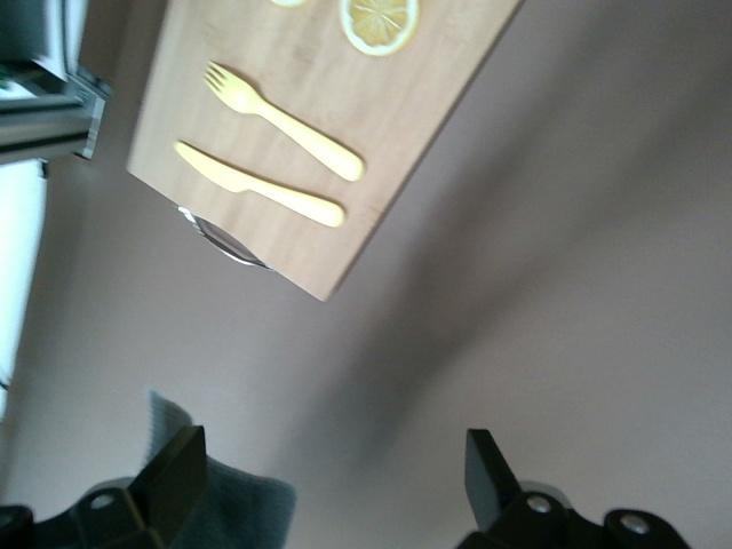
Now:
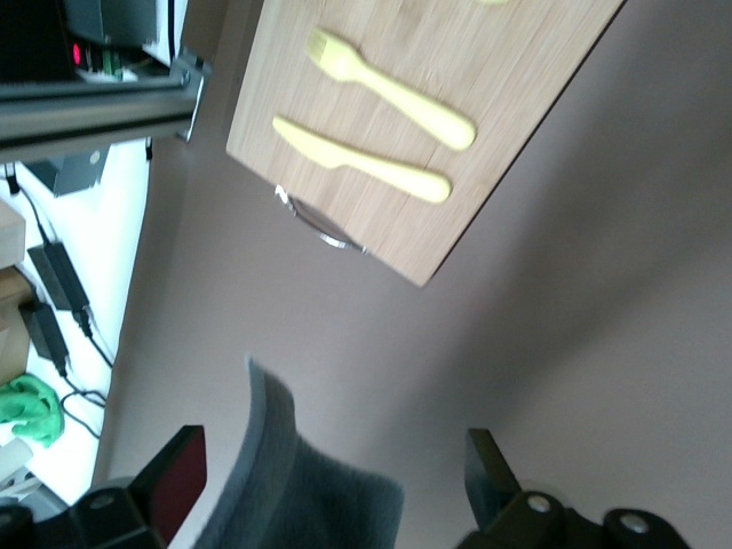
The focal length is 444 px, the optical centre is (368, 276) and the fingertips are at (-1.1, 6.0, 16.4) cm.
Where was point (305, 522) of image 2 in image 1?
[205, 526]
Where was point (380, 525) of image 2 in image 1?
[272, 523]
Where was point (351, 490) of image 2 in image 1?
[247, 495]
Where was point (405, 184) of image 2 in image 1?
[304, 210]
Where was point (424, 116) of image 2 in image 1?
[319, 149]
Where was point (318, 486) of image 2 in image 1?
[217, 494]
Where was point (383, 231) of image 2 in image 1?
[286, 251]
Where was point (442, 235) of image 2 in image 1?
[339, 255]
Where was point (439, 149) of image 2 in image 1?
[333, 179]
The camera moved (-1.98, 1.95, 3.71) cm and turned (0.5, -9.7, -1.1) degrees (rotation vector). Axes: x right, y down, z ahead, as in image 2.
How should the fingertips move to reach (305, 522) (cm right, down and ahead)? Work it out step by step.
Same point in image 1: (205, 526)
Lens distortion: small, but the shift is too small to rely on once the turn is undone
Estimated depth: about 18.3 cm
Right of the camera = (x - centre x) * depth / focal length = (305 - 368) * 18.3 / 444 = -2.6 cm
Down from the camera = (y - centre y) * depth / focal length = (522 - 276) * 18.3 / 444 = 10.1 cm
Offset = (right, down, depth) - fingertips = (-2.6, 10.1, 18.3) - (-1.1, 6.0, 16.4) = (-1.5, 4.1, 1.9) cm
Between the fingers? no
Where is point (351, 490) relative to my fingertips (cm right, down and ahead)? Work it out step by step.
Same point in image 1: (247, 495)
Lens distortion: small, but the shift is too small to rely on once the turn is undone
Estimated depth: about 20.9 cm
Right of the camera = (x - centre x) * depth / focal length = (351 - 368) * 20.9 / 444 = -0.8 cm
Down from the camera = (y - centre y) * depth / focal length = (490 - 276) * 20.9 / 444 = 10.1 cm
Offset = (right, down, depth) - fingertips = (-0.8, 10.1, 20.9) - (-1.1, 6.0, 16.4) = (0.3, 4.1, 4.5) cm
Between the fingers? no
